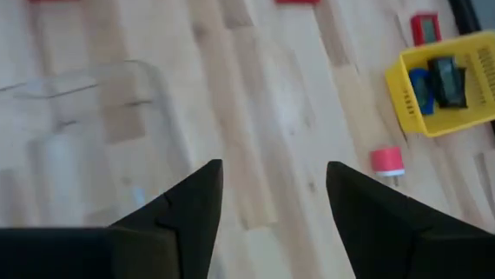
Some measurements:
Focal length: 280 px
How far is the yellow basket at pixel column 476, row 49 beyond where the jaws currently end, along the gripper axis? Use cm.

About 31.7cm

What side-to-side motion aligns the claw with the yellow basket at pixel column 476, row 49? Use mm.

Right 312mm

